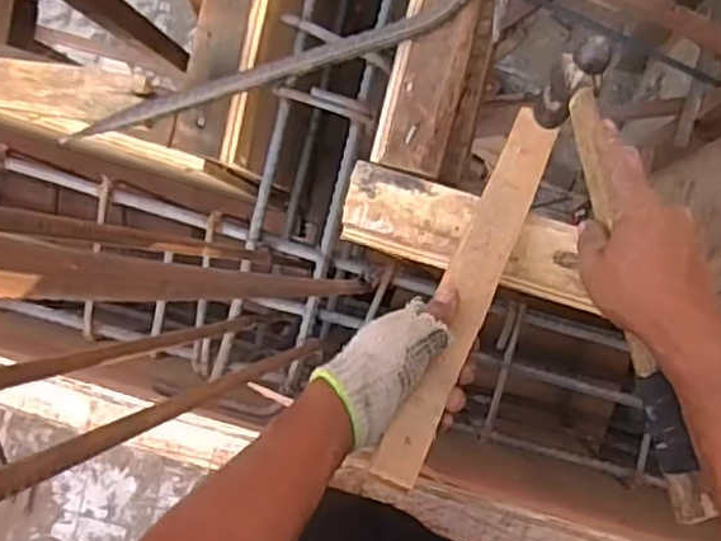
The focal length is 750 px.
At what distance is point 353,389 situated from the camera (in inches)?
20.46

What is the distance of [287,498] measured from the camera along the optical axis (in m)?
0.441

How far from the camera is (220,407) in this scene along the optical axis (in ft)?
2.262

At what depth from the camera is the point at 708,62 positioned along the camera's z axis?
6.239 ft

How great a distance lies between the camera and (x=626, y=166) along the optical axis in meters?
0.473

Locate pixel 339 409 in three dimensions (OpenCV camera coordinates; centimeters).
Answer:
(-1.2, 9.9, 51.0)

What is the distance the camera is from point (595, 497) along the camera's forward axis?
756 mm

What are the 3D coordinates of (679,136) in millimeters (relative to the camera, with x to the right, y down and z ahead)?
(864, -348, 1970)

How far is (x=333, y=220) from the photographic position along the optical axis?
673 mm

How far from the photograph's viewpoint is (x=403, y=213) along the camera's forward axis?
0.652 meters

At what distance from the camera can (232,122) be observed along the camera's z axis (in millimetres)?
670
